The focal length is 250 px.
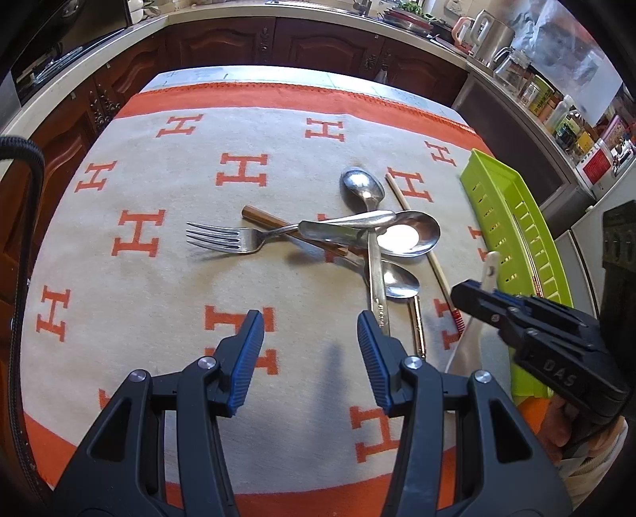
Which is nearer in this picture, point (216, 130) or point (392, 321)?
point (392, 321)

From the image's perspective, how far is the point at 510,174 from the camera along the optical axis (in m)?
0.27

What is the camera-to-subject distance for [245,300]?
0.516ft

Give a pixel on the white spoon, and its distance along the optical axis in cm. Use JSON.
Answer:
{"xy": [491, 270], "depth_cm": 13.3}

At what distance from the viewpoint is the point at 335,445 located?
0.390 ft

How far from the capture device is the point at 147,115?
0.785 feet

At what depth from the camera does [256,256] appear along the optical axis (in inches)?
6.87

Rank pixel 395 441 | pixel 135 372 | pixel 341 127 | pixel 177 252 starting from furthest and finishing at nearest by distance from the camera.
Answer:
pixel 341 127 > pixel 177 252 > pixel 395 441 > pixel 135 372

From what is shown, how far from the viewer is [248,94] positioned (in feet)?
0.94

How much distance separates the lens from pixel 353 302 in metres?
0.17

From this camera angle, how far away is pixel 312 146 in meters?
0.25

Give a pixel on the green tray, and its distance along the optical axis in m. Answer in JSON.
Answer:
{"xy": [501, 222], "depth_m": 0.204}

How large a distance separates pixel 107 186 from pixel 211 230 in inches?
5.48

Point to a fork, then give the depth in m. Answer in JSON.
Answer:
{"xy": [222, 239], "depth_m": 0.174}

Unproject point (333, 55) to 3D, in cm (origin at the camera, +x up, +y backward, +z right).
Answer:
(66.0, -63.6, 7.6)

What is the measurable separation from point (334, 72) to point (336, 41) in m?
0.13

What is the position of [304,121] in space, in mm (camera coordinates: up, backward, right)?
(155, -269, -9)

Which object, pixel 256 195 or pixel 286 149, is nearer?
pixel 256 195

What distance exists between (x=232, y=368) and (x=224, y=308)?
0.268 feet

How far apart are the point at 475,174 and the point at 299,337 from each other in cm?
27.8
